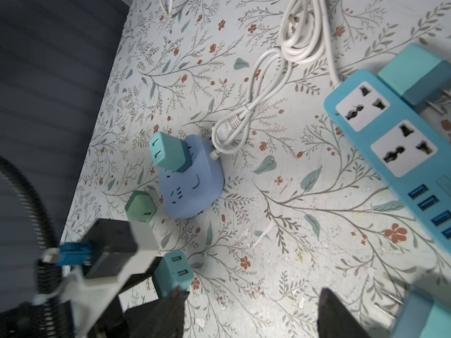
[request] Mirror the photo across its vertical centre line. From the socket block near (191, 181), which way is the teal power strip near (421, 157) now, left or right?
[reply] left
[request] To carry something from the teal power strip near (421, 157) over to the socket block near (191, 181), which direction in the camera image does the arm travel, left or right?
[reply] left
